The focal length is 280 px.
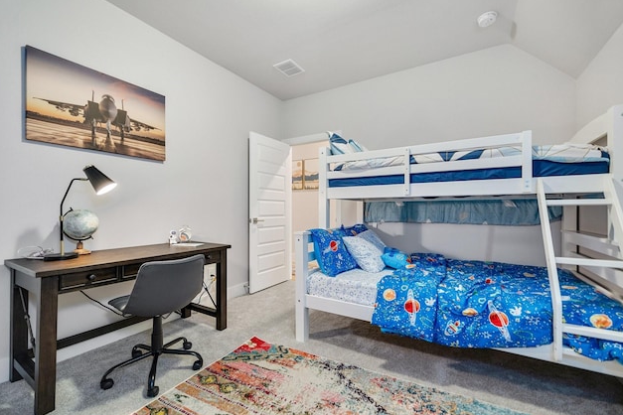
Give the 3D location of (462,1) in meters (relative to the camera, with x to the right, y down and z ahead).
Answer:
(1.18, -1.61, 2.20)

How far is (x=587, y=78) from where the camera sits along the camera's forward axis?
2.33m

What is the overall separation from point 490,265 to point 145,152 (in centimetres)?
317

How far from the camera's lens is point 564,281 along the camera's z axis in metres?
1.91

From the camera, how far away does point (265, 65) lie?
3.21 metres

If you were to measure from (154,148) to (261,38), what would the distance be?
4.73ft

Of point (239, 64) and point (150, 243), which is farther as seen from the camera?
point (239, 64)

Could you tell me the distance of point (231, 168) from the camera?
3314 mm

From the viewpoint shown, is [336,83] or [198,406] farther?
[336,83]

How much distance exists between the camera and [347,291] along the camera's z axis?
2.02m

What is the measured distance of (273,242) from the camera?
3.77m

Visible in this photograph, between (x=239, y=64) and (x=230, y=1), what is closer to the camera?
(x=230, y=1)

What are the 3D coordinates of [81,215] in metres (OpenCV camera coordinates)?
(-1.48, 0.05, 1.84)

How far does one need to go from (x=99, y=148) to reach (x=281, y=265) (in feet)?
8.14

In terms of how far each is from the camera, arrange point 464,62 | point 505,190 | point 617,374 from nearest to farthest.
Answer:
point 617,374 < point 505,190 < point 464,62

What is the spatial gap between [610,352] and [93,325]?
10.2ft

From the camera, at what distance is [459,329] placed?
61.7 inches

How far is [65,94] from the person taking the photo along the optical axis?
1.97m

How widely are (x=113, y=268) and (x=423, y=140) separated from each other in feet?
10.2

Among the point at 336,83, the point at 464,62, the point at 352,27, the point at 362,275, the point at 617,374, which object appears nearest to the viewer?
the point at 617,374

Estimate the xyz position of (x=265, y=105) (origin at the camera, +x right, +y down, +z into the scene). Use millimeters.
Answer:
(-627, -1403, 3912)

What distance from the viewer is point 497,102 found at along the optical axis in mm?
2850

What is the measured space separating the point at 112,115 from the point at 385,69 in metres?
2.80
